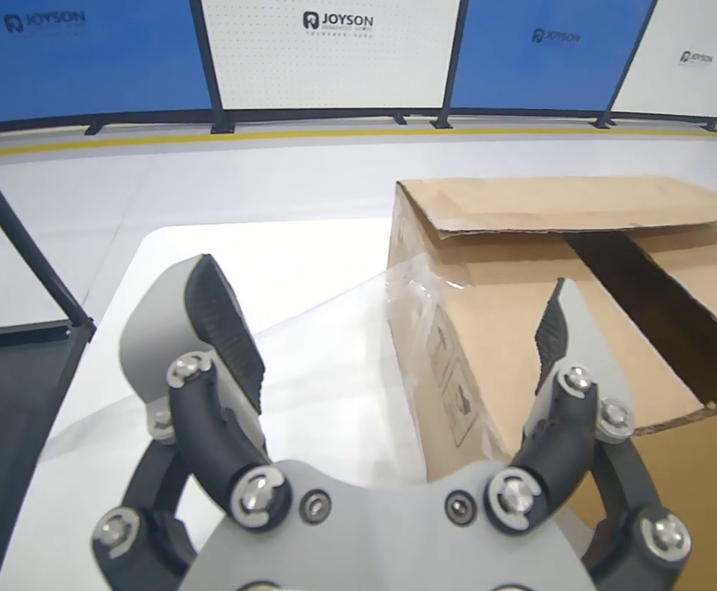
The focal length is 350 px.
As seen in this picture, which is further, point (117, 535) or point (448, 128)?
point (448, 128)

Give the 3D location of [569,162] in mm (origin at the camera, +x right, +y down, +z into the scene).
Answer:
(1354, -849, 2036)

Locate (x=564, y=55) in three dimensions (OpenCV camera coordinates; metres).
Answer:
(1.436, -1.681, 2.121)

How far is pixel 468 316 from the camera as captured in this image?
197 mm

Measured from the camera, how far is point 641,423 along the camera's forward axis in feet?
0.50

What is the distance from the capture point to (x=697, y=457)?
0.14 meters

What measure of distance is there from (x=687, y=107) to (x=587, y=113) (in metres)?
1.05

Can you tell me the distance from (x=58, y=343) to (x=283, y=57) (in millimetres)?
2037

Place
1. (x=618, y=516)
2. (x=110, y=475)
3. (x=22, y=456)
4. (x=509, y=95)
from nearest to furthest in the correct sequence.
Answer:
(x=618, y=516), (x=110, y=475), (x=22, y=456), (x=509, y=95)

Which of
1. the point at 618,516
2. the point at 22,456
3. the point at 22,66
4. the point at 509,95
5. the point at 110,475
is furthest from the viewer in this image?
the point at 509,95

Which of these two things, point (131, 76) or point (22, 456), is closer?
point (22, 456)

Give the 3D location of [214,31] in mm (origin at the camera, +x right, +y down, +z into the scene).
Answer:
(-823, -1481, 1826)

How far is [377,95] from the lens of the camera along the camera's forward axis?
7.189 ft

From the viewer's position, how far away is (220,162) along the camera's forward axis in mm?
1906

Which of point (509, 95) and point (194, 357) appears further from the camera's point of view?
point (509, 95)

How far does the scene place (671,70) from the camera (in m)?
2.25

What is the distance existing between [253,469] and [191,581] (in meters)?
0.02

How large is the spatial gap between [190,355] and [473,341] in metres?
0.14

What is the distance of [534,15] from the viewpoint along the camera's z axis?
1927mm

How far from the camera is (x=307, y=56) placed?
198.5cm

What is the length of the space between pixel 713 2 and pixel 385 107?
8.522ft

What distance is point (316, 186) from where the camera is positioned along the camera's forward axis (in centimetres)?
177.7

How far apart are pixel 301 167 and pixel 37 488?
1.84 metres
